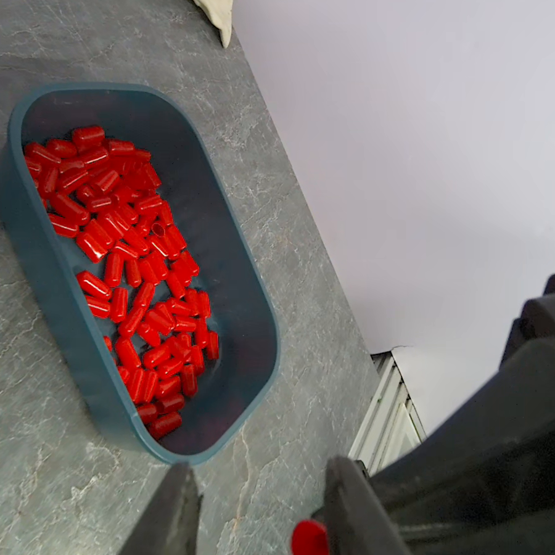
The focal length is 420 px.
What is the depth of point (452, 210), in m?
0.597
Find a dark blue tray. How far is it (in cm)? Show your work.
Location: (139, 116)
Opposite edges: (43, 310), (236, 222)
Span in the image = sqrt((236 - 43)**2 + (310 - 222)**2) = 212 px
Real span ~ 16.4 cm
Depth = focal length * real span / span in the image = 420 * 16.4 / 212 = 32.5 cm
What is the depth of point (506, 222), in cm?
57.1
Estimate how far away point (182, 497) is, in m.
0.080
